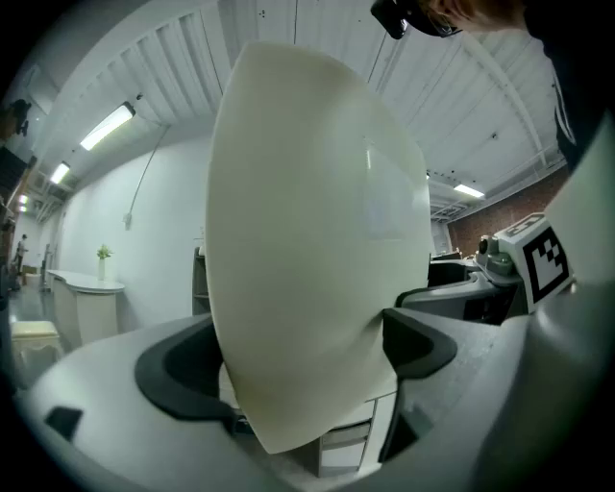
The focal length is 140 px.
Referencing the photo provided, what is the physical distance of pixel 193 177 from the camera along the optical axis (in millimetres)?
962

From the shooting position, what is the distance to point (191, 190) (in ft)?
3.070

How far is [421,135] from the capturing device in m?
1.494

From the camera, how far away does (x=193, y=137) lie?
105.0 centimetres

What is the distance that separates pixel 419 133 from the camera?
1.474 meters

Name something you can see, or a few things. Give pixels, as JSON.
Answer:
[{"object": "slab", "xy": [308, 250]}]

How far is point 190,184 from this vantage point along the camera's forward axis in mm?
946

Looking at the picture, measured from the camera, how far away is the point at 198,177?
96.5cm

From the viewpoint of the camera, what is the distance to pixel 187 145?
3.364 ft
